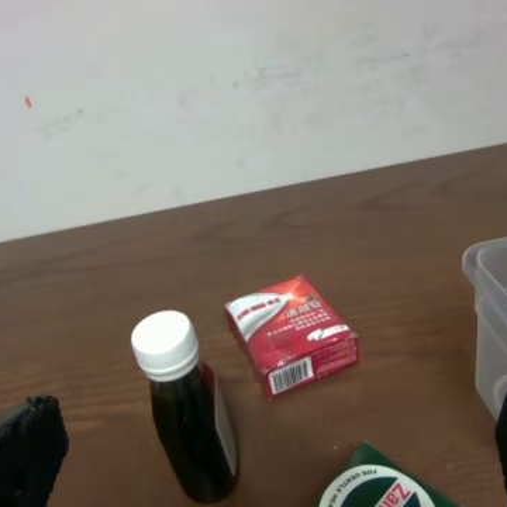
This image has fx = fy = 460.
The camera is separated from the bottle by 9.1 inches.
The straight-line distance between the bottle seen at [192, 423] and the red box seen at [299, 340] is 4.2 inches.
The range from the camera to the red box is 12.4 inches.
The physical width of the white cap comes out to 1.1 inches.
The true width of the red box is 2.6 inches.
